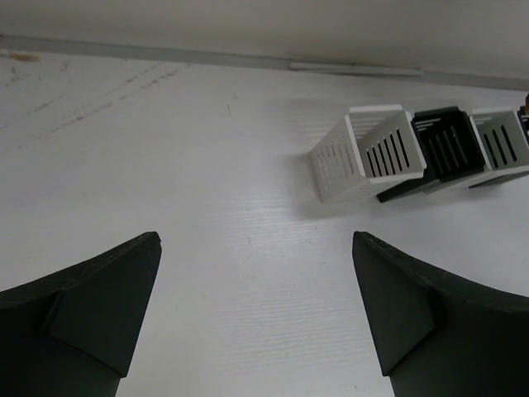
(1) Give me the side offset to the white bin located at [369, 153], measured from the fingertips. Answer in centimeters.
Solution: right: 14.4
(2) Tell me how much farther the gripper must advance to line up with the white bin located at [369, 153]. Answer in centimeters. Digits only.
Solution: 24.1
